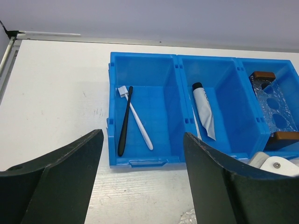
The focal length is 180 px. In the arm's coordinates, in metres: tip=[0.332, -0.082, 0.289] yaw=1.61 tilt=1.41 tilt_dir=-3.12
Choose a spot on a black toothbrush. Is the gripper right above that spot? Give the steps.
Black toothbrush: at (125, 123)
Where the gripper would land: (129, 186)
Gap right in the image ~ -0.019 m
Gap up in the image ~ 0.137 m
Image right, in the arm's axes = (cos(yaw), sin(yaw)) = (cos(1.61), sin(1.61)) = (-0.039, 0.999)
Image up, in the arm's axes = (-sin(yaw), cos(yaw)) = (-0.999, -0.039)
Move = gap right * image right + gap up * image up = -0.019 * (-0.039, 0.999) + 0.137 * (-0.999, -0.039) = (-0.136, -0.024) m
Target = tip + move = (0.332, -0.082) + (-0.136, -0.024) = (0.196, -0.106) m
Distance to move = sqrt((-0.136)**2 + (-0.024)**2) = 0.138 m
Lined up (within 0.02 m)? 0.138 >= 0.02, so no
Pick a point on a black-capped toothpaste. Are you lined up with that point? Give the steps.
Black-capped toothpaste: at (204, 111)
Where the gripper would land: (129, 186)
Gap right in the image ~ 0.173 m
Gap up in the image ~ 0.176 m
Image right, in the arm's axes = (cos(yaw), sin(yaw)) = (cos(1.61), sin(1.61)) = (-0.039, 0.999)
Image up, in the arm's axes = (-sin(yaw), cos(yaw)) = (-0.999, -0.039)
Move = gap right * image right + gap up * image up = 0.173 * (-0.039, 0.999) + 0.176 * (-0.999, -0.039) = (-0.183, 0.166) m
Target = tip + move = (0.332, -0.082) + (-0.183, 0.166) = (0.149, 0.084) m
Distance to move = sqrt((-0.183)**2 + 0.166**2) = 0.247 m
Lined up (within 0.02 m)? 0.247 >= 0.02, so no
